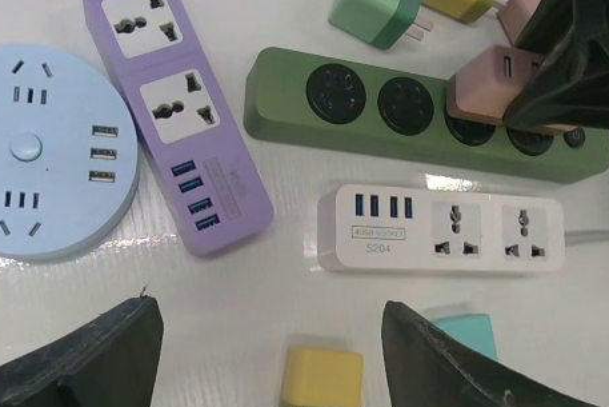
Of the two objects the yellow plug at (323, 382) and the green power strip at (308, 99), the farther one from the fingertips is the green power strip.
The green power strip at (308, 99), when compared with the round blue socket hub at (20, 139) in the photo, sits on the right.
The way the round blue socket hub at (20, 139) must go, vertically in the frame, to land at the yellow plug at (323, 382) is down.
